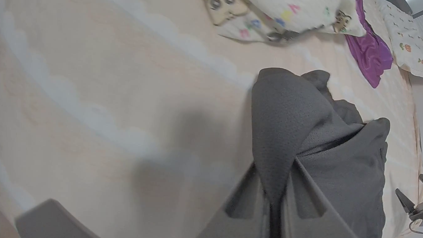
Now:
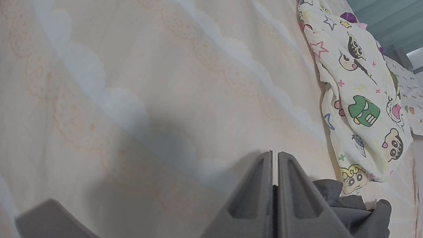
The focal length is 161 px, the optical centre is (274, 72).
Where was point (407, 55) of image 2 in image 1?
[407, 0]
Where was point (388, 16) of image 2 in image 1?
out of view
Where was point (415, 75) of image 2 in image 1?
[414, 19]
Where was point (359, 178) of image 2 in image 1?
[229, 1]
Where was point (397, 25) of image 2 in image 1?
out of view
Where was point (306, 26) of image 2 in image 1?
out of view
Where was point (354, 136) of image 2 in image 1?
out of view
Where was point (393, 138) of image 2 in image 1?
out of view
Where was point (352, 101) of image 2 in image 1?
out of view
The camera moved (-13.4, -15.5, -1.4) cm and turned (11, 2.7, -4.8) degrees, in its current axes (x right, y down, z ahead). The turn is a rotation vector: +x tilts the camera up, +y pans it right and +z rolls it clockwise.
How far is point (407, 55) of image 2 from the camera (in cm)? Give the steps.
Match in image 1: (407, 0)
Lens distortion: too large to triangulate
Estimated depth ≈ 141.7 cm
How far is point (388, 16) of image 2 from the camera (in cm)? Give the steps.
Match in image 1: out of view, so can't triangulate
Estimated depth ≈ 129.3 cm
